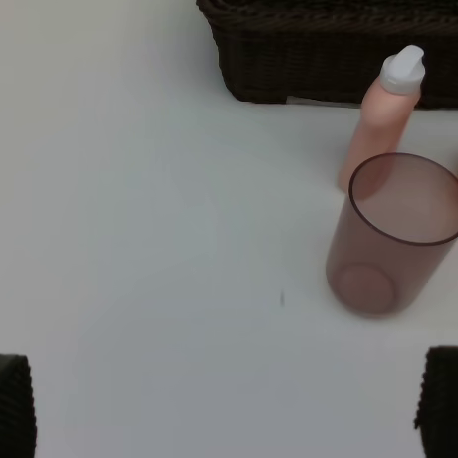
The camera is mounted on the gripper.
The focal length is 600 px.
Q: In the image, should the pink bottle move up or down to reach the cup? Return JSON.
A: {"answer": "down"}
Q: Seen from the wrist camera, is moving the dark brown basket at pixel [303, 39] toward the pink bottle a move to the right or to the left? Return JSON.
A: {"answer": "right"}
Q: If the gripper fingers can only open to 0.04 m, is the cup too wide to fit between them? Return JSON.
A: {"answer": true}
Q: quick one: does the dark brown basket at pixel [303, 39] move right or left to get to the cup? Return JSON.
A: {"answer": "right"}
Q: Down or up: in the picture, where is the cup compared with the dark brown basket at pixel [303, 39]? Return JSON.
A: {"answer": "down"}
